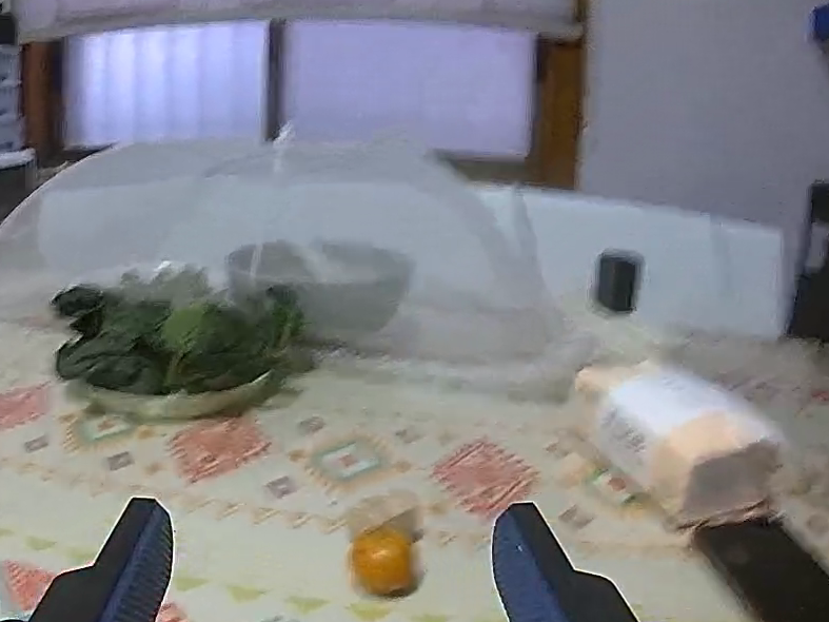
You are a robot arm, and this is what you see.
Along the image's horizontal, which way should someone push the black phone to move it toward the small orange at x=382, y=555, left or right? left
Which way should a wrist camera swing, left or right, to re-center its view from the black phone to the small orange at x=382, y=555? left
